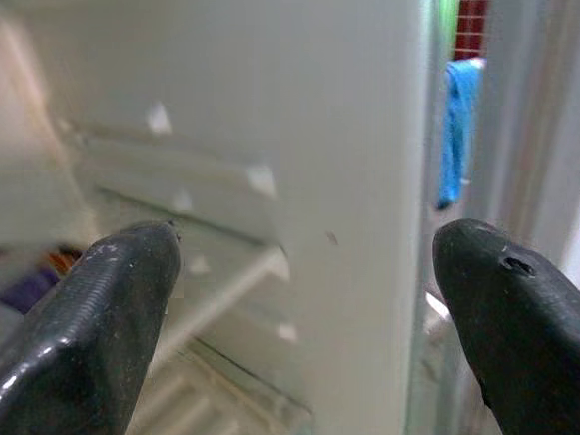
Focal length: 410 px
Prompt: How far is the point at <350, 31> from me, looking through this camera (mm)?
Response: 174 millimetres

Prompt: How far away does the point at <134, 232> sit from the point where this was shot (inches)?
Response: 3.3 inches

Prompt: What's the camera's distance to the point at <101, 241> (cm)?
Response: 7.8 centimetres

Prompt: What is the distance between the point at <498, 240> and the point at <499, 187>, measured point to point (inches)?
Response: 4.5 inches

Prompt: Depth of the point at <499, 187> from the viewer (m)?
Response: 0.180 metres

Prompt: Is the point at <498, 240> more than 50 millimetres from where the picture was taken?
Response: yes

